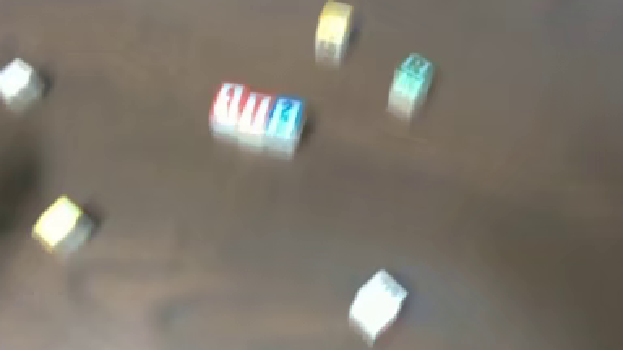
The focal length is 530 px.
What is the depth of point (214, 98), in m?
0.561
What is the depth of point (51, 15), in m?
0.633
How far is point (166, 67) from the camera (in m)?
0.586
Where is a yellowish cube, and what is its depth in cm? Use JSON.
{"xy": [336, 15], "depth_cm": 56.0}
